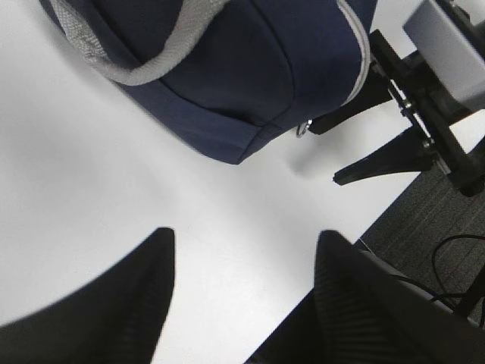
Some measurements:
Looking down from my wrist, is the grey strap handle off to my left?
yes
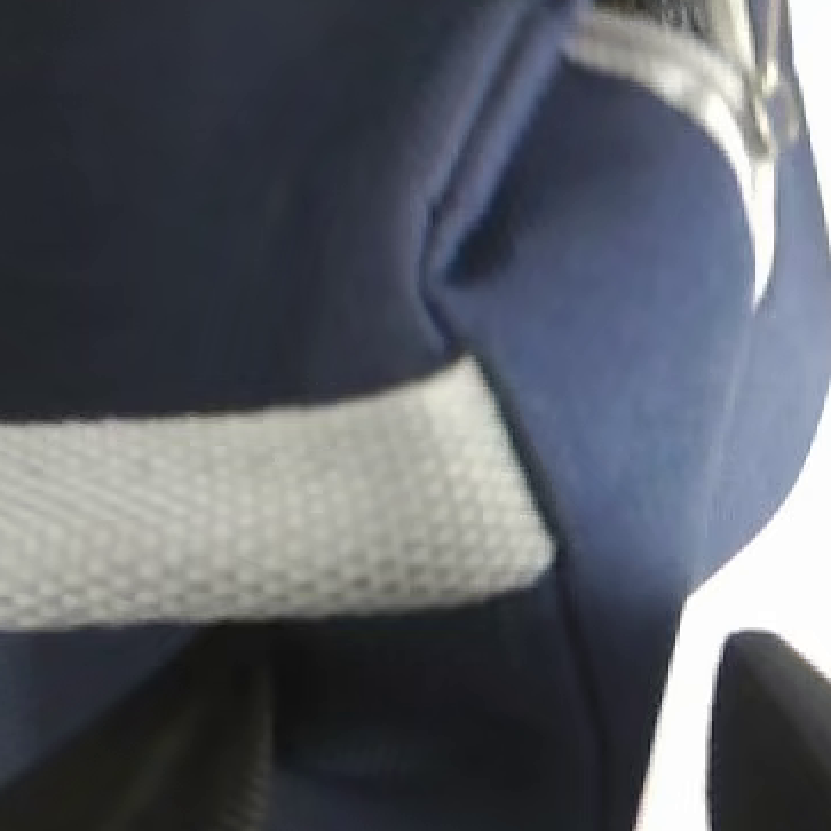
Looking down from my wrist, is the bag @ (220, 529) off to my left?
yes
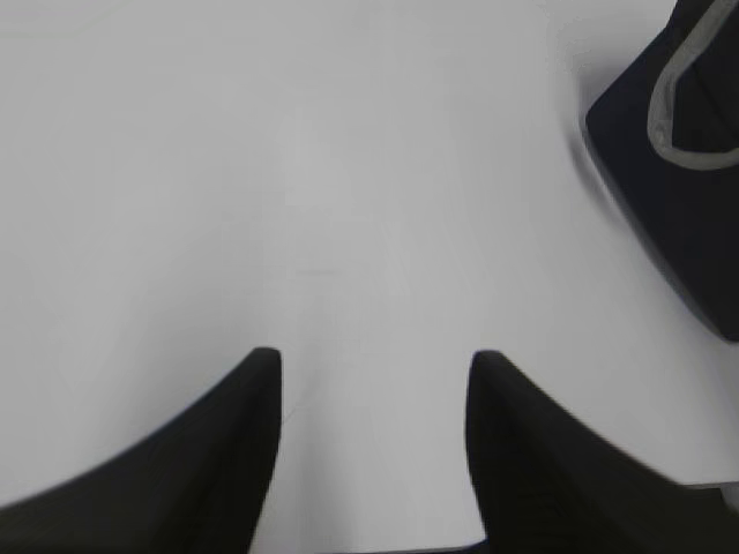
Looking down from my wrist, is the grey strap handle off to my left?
no
